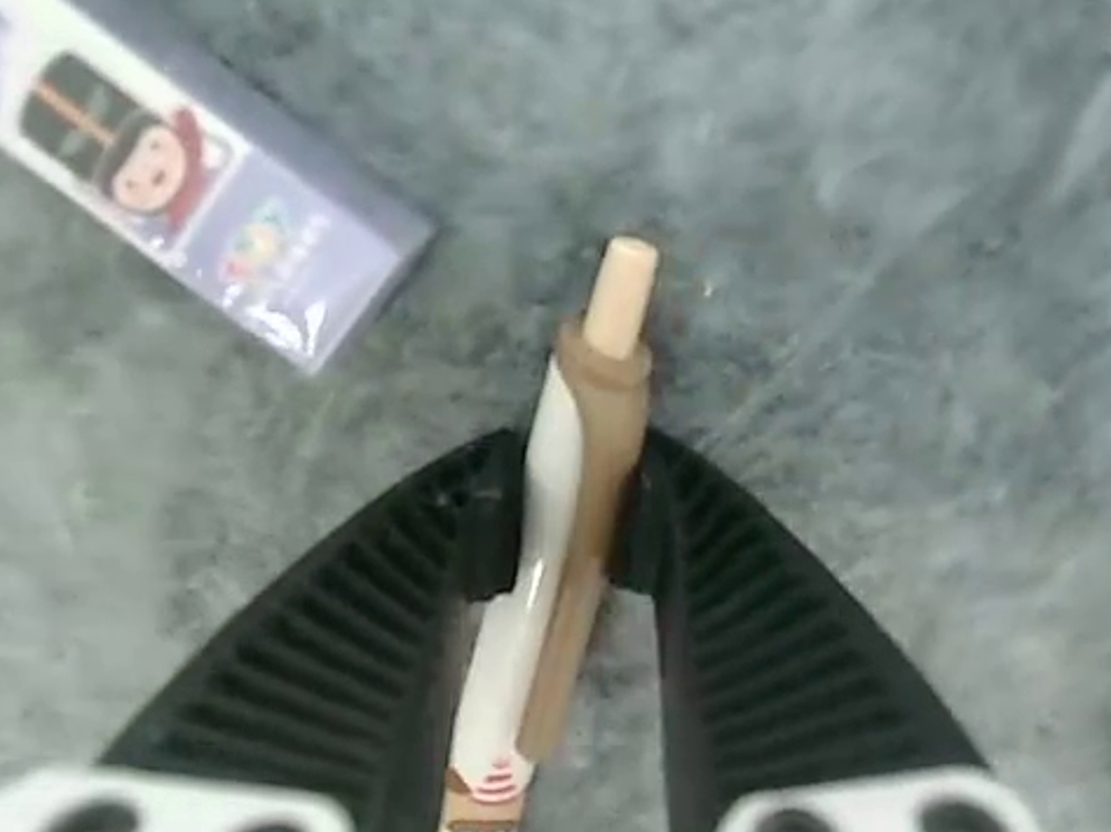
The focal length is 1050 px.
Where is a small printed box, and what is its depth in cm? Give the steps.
Pixel: (64, 71)
Edge pixels: (49, 182), (168, 19)
Span in pixels = sqrt((168 - 49)^2 + (182 - 19)^2) = 202 px
True span: about 2.2 cm
Distance = focal length * true span / span in pixels = 1050 * 2.2 / 202 = 11.4 cm
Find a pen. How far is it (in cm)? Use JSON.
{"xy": [584, 441], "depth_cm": 12.4}
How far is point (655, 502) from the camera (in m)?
0.120
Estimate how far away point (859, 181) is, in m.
0.117
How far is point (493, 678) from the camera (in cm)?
13.9
